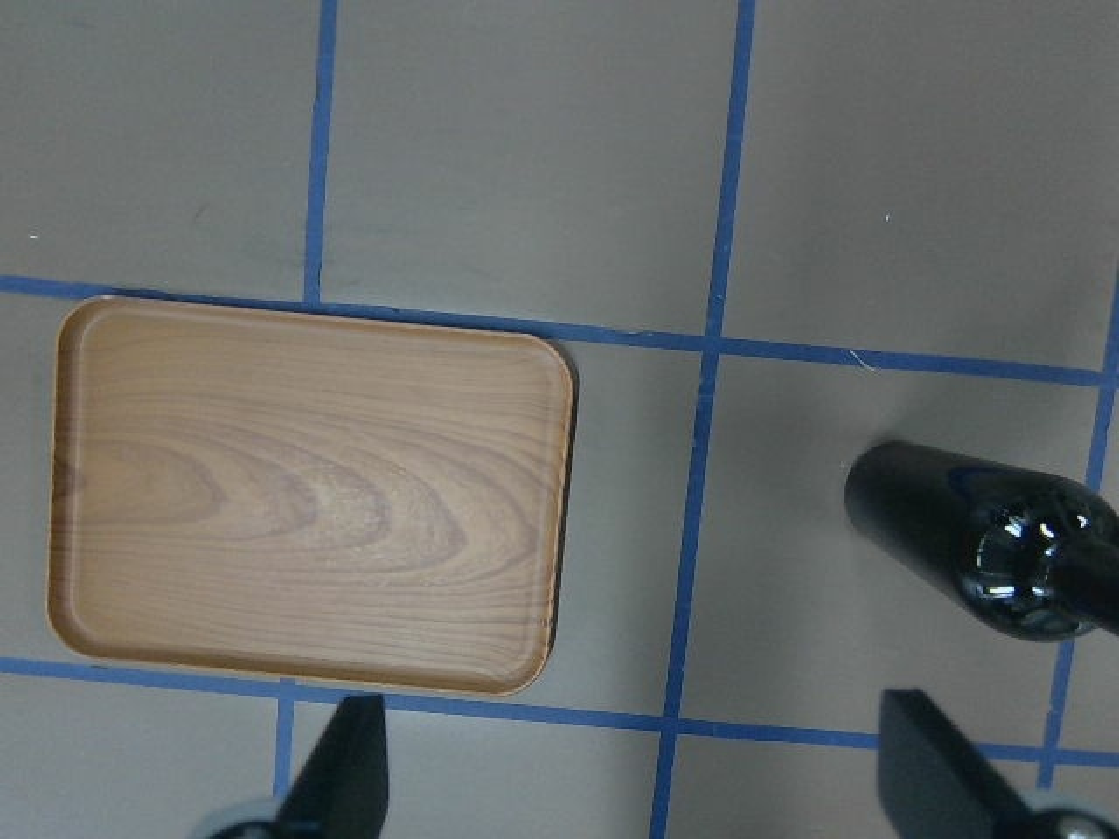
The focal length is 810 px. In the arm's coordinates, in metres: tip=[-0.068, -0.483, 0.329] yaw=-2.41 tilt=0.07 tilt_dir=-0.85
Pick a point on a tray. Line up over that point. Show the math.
Tray: pixel (312, 497)
Where the gripper would land: (589, 489)
Gap right in the picture ≈ -0.171 m
Gap up in the picture ≈ -0.001 m
Picture right, in the arm's axes = (cos(yaw), sin(yaw)) = (cos(-2.41), sin(-2.41)) = (-0.744, -0.668)
Picture up, in the arm's axes = (-sin(yaw), cos(yaw)) = (0.668, -0.744)
Move = gap right × picture right + gap up × picture up = -0.171 × (-0.744, -0.668) + (-0.001) × (0.668, -0.744) = (0.127, 0.115) m
Goal = tip + move = (-0.068, -0.483) + (0.127, 0.115) = (0.059, -0.368) m
Distance to move = √(0.127² + 0.115²) = 0.171 m
Already lined up (within 0.02 m)? 0.171 ≥ 0.02, so no
